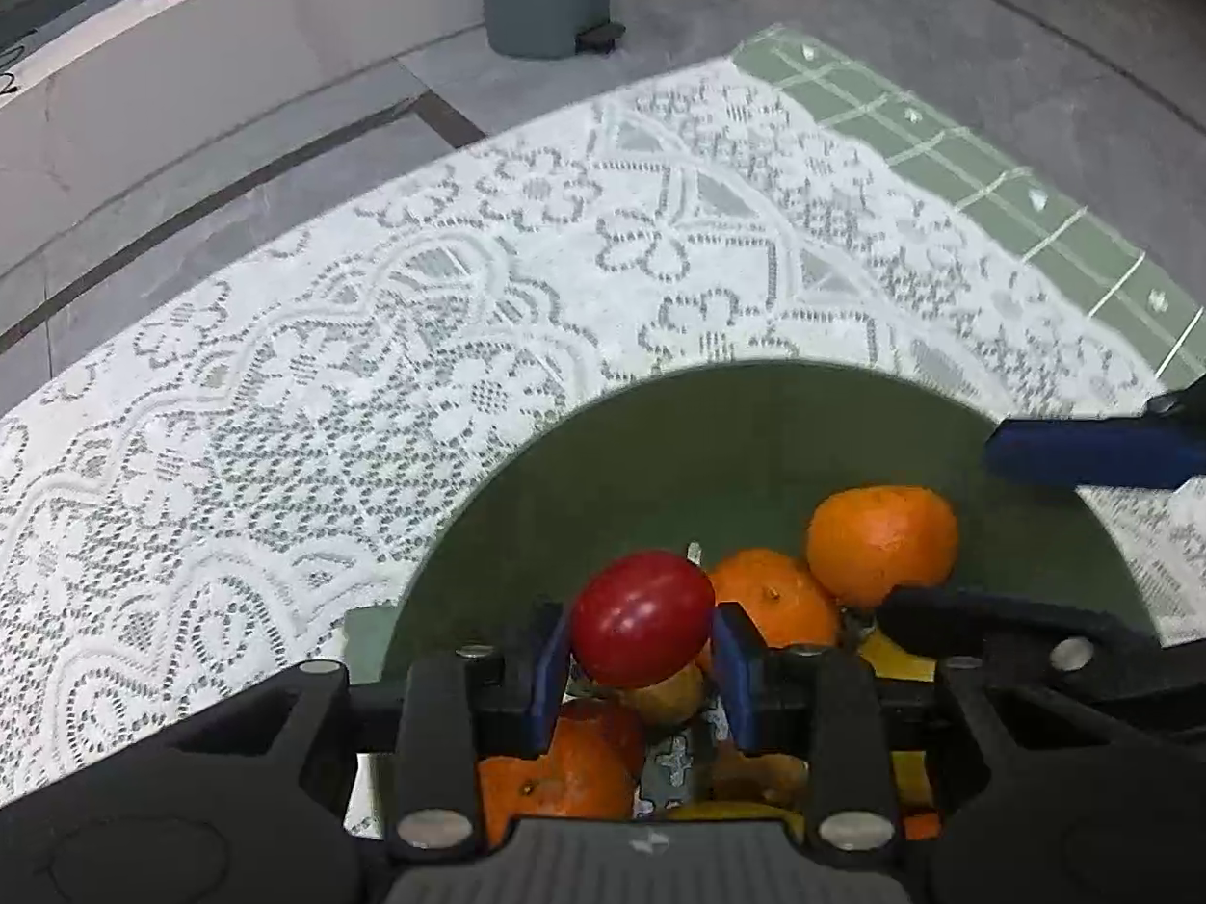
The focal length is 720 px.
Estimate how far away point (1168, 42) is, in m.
1.719
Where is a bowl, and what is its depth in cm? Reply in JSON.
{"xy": [721, 456], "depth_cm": 21.3}
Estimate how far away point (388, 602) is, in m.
0.239
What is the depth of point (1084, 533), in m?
0.173
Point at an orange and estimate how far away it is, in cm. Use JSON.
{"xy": [872, 539], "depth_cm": 18.5}
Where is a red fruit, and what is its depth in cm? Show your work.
Location: (642, 617)
Edges: (581, 665), (702, 572)
Size in the image = √((702 - 581)² + (665 - 572)²) = 153 px
Real size ≈ 3.3 cm
Depth = focal length · real size / size in the image = 720 · 3.3 / 153 = 15.5 cm
